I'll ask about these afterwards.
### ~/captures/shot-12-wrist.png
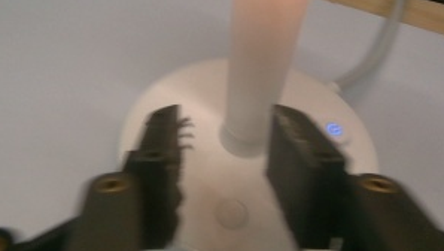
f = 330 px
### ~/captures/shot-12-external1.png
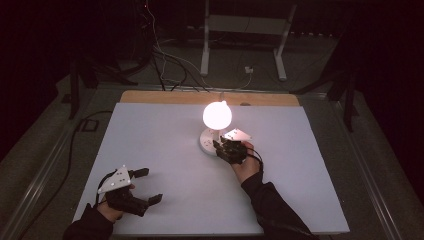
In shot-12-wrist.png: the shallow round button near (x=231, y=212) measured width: 1.2 centimeters
